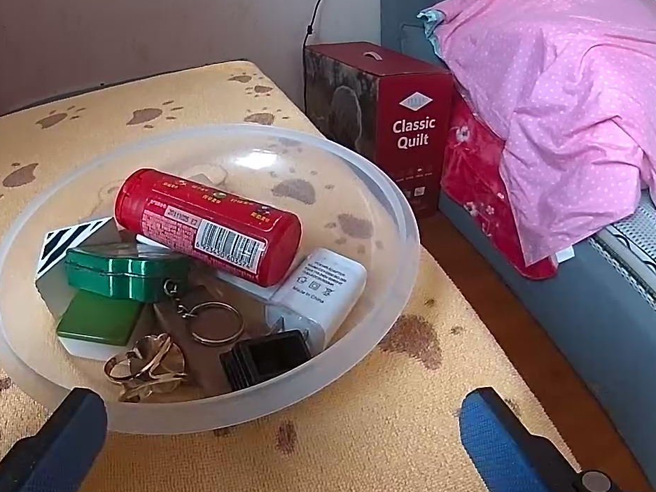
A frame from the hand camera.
How much jaw opening does the red can seen at (249,239) require, in centimeters? Tell me briefly. Answer: 3.2 cm, roughly.
Now find how far the pink quilt seen at (588,75) is from the green tin seen at (121,270). (Unit: centimeters) Tell me briefly. Answer: Roughly 103.0 cm.
Range to the pink quilt seen at (588,75), in centimeters? Tell me briefly. Answer: Around 72.8 cm.
At what distance from the camera does the green tin seen at (121,270) appear, in centimeters? Answer in a sentence. Answer: That's 18.4 cm.
